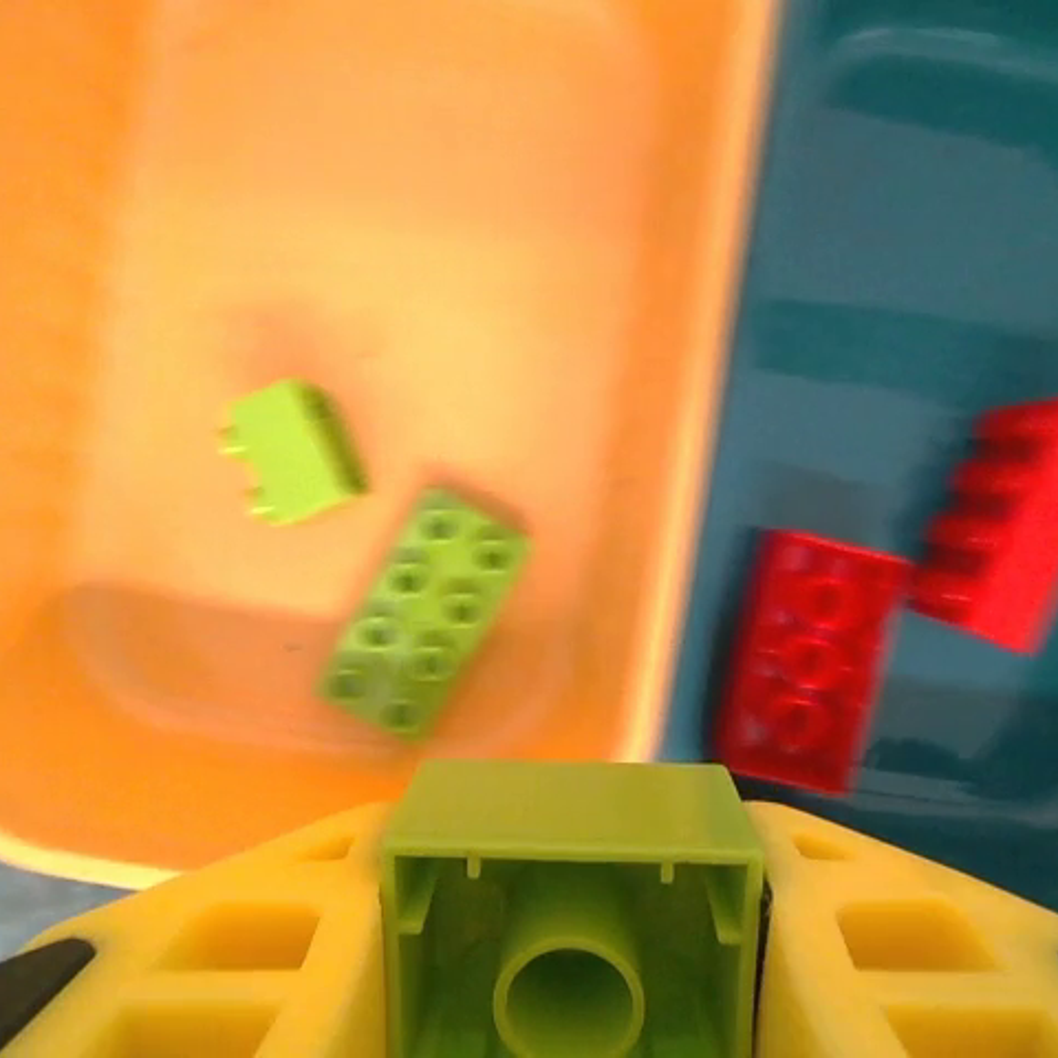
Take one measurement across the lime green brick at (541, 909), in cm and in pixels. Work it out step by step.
Physical span: about 3.0 cm
Endpoints: (382, 909), (761, 909)
Span in the image = 761 - 382 = 379 px
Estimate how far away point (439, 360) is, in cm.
23.6
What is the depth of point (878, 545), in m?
0.24
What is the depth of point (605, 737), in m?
0.20
